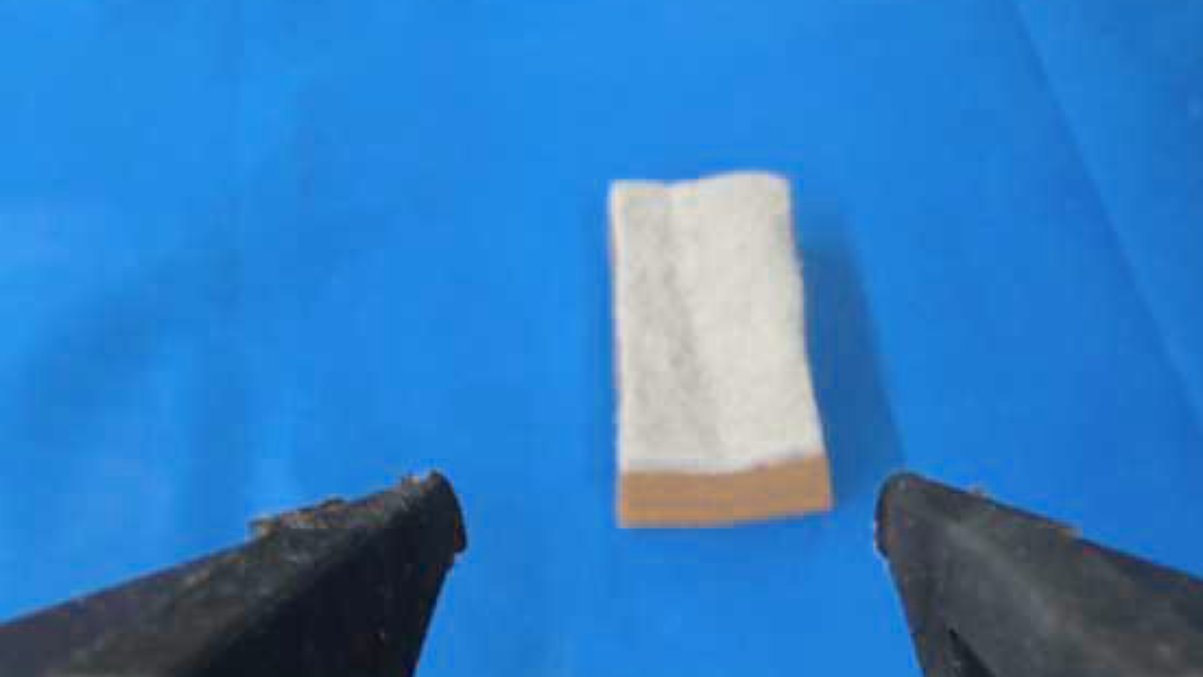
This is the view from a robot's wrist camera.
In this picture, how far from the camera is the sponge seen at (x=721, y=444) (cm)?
It's roughly 37.2 centimeters from the lens.
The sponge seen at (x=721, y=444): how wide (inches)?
2.0 inches wide.
